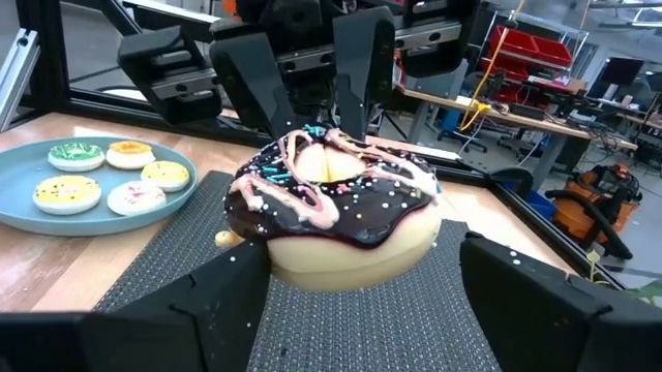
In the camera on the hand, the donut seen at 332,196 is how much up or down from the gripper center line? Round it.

2 centimetres up

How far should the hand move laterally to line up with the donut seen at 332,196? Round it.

1 centimetre left

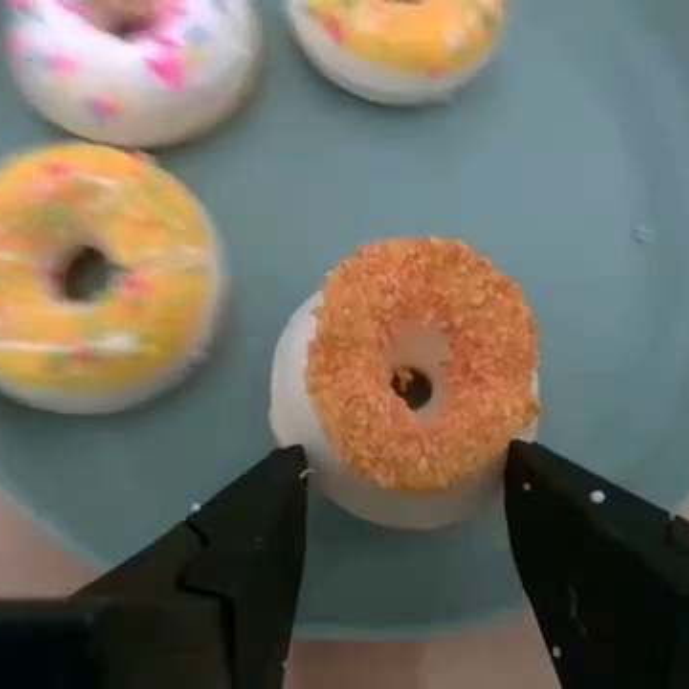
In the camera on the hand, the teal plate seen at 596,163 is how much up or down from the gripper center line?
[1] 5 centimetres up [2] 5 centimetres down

1

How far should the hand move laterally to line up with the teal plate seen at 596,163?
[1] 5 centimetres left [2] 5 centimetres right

2

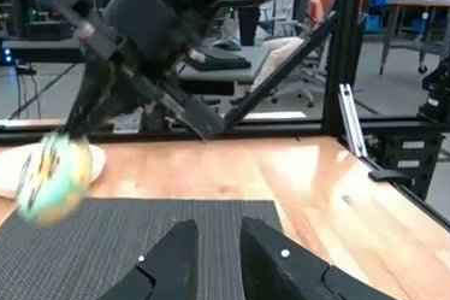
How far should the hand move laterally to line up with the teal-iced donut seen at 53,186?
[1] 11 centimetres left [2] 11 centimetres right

1

